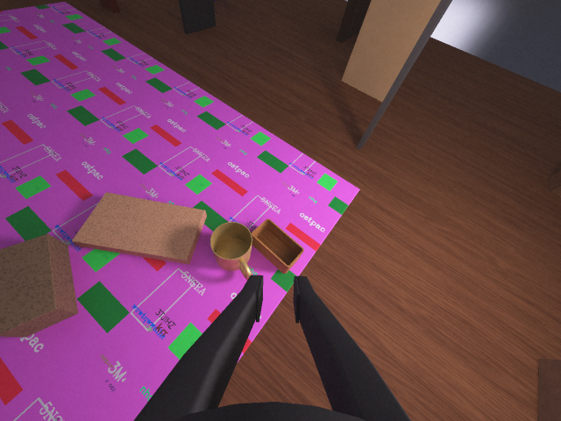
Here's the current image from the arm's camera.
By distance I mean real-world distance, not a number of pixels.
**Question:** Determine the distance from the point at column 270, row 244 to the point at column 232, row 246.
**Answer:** 0.078 m.

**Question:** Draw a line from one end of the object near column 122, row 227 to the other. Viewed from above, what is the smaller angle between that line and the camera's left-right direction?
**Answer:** 7 deg.

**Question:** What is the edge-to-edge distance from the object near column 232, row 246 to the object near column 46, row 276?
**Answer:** 0.223 m.

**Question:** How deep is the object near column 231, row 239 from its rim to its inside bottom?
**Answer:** 0.065 m.

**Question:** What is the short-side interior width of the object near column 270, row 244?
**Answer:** 0.045 m.

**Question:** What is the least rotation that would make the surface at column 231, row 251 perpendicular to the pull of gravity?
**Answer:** 0 deg.

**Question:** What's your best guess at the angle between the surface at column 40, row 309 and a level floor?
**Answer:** 1 deg.

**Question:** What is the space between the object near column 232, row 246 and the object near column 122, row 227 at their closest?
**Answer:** 0.040 m.

